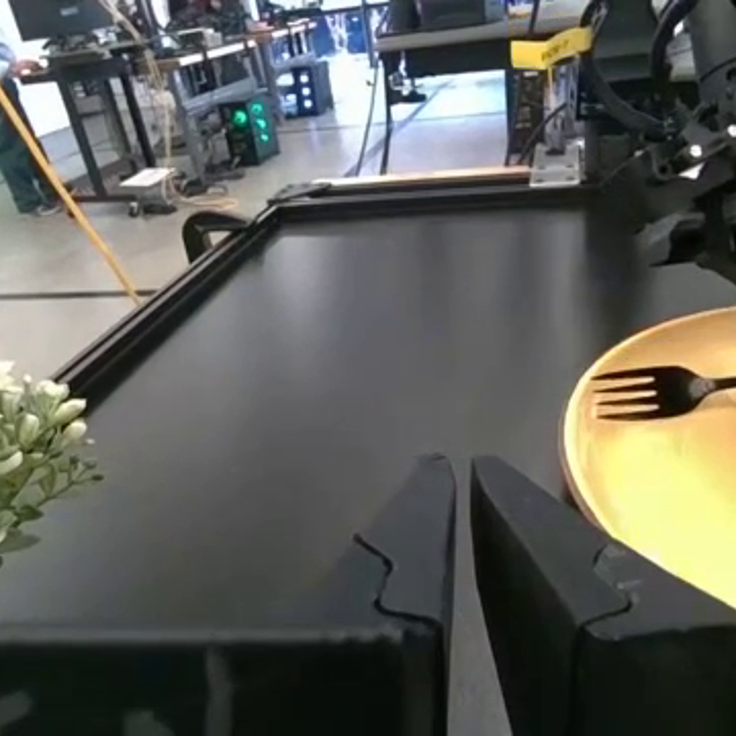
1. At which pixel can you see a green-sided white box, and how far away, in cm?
I don't see any green-sided white box in this image.
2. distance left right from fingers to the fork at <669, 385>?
right 12.8 cm
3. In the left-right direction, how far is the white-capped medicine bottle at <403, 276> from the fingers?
I can't answer that: there isn't a white-capped medicine bottle in the photo.
